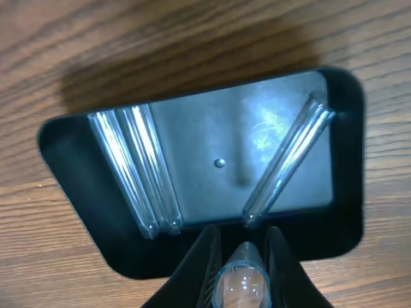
**How wide do my fingers need to spread to hold the diagonal tube at [286, 161] in centimeters? Answer in a sentence.**
From the image, the width of the diagonal tube at [286, 161] is estimated at 1.9 cm.

**depth from camera for the diagonal tube at [286, 161]
I need it in centimeters. Answer in a sentence.**
The distance between the lens and the diagonal tube at [286, 161] is 20.2 cm.

